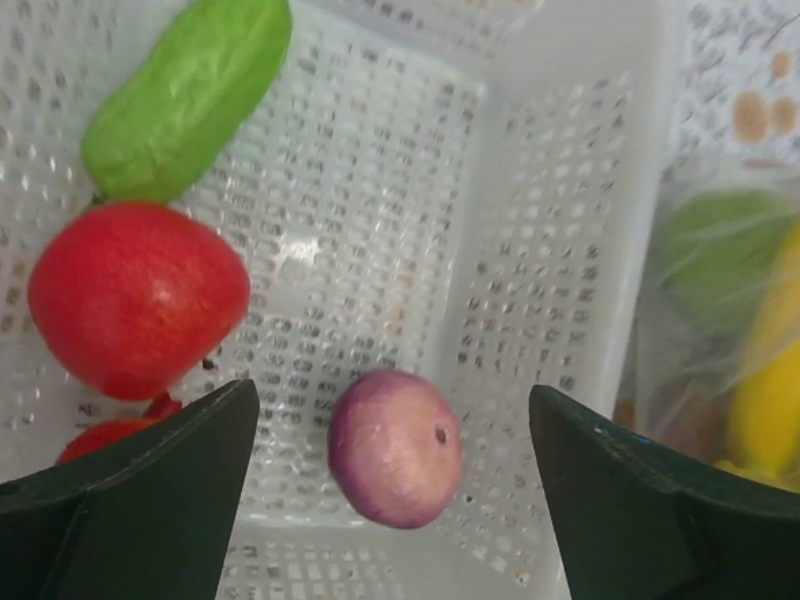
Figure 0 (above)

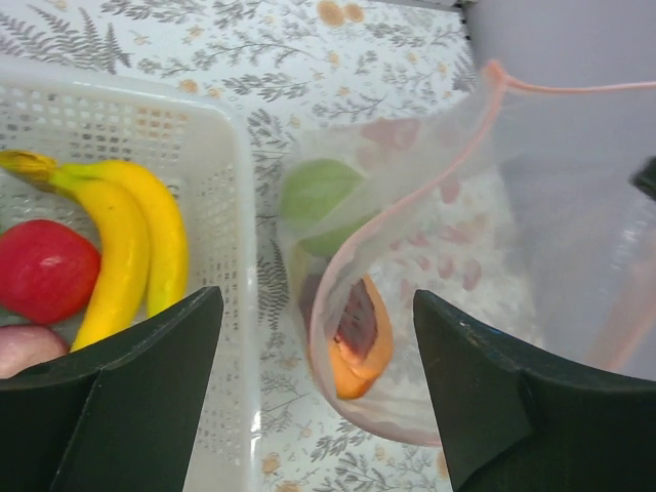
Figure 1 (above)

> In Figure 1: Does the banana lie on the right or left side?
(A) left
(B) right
(A)
